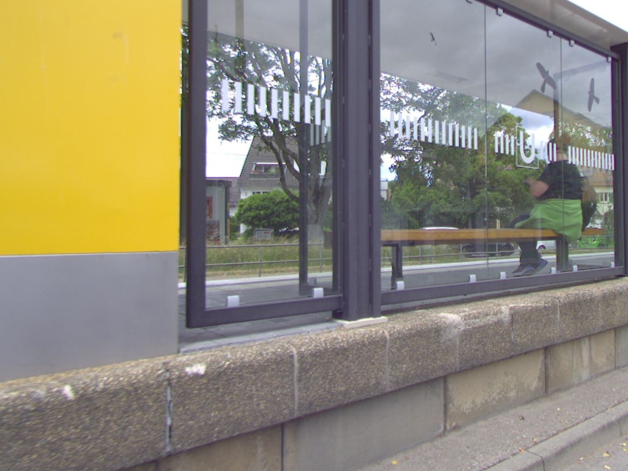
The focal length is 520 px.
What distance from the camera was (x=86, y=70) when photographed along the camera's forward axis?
2.18 meters

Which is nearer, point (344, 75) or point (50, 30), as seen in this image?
point (50, 30)

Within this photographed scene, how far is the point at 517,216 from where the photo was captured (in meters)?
4.92

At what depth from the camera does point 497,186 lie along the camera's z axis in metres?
3.57

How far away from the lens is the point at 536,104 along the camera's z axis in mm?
7805

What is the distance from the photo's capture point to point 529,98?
7.47 m

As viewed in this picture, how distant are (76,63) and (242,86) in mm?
816

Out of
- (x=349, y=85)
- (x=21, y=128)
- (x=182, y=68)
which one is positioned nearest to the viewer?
(x=21, y=128)

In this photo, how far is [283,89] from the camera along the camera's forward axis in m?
2.80

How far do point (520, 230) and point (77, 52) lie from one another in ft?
11.4

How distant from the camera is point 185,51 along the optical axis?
8.27 feet

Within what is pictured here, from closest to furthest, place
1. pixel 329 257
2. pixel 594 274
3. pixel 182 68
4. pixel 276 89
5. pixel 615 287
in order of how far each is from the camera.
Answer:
pixel 182 68
pixel 276 89
pixel 615 287
pixel 594 274
pixel 329 257

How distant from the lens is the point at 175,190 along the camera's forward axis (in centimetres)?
242

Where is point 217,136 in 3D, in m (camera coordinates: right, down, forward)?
(-0.47, -0.47, 2.60)

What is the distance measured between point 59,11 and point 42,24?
9cm

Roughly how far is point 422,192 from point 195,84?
4347cm

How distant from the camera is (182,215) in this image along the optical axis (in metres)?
2.47

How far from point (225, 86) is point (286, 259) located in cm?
1549

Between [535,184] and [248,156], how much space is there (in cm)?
312

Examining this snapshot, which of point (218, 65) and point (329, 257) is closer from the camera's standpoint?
point (218, 65)

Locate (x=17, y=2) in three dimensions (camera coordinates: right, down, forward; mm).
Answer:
(-1106, -844, 2040)

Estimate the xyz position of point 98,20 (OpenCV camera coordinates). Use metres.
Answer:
(-0.88, -0.85, 2.20)

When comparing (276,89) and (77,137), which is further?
(276,89)
